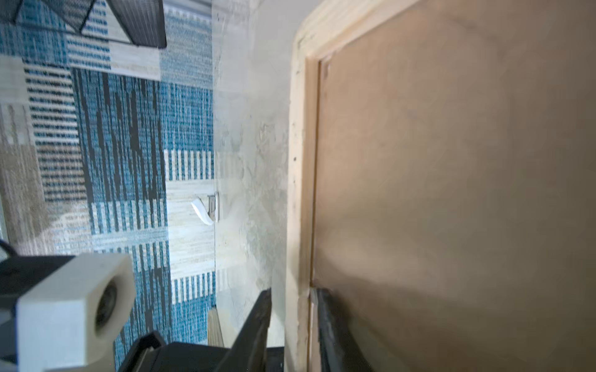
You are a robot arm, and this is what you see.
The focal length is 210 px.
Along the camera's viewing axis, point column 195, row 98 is 0.502 m out.
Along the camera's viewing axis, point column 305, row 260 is 0.102 m out.
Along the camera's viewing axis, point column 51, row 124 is 0.396 m out.
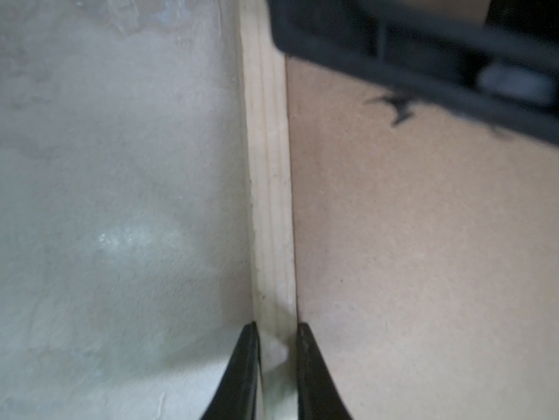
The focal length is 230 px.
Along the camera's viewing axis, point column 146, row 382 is 0.097 m out.
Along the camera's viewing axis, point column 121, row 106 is 0.084 m out.
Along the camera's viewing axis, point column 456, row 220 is 0.106 m out.
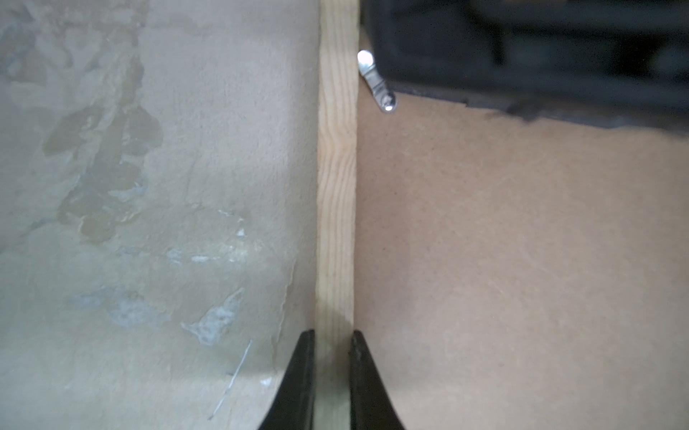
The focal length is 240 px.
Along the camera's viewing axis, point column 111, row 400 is 0.108 m out.
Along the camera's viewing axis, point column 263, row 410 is 0.110 m out.
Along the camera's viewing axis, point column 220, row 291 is 0.107 m out.
